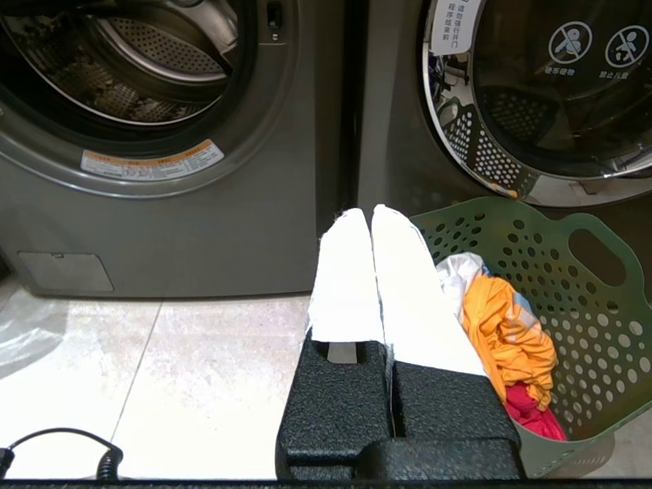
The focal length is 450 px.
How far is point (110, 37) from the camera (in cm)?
103.2
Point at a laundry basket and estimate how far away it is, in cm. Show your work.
Location: (623, 355)
Opposite edges: (511, 200), (615, 430)
Span in the image = sqrt((615 - 511)**2 + (430 - 200)**2) = 252 px
Real span ~ 36.8 cm
Distance = focal length * real span / span in the image = 450 * 36.8 / 252 = 65.7 cm
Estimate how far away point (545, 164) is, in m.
0.70
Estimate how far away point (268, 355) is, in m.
0.85
